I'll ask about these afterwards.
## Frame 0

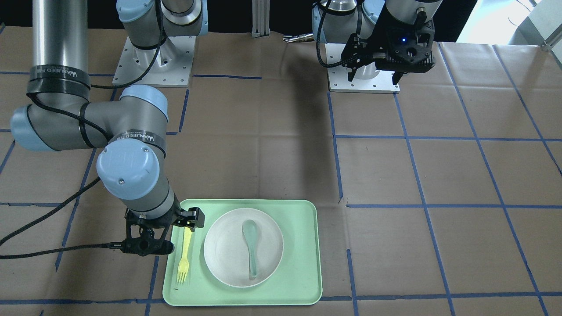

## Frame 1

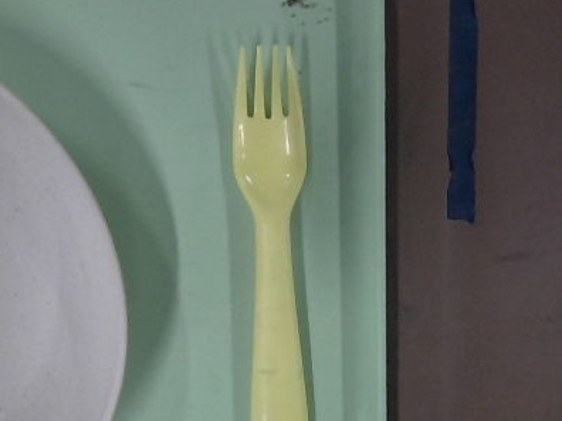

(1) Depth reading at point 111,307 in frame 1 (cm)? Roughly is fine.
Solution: 22
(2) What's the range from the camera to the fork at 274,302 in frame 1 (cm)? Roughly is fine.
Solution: 24
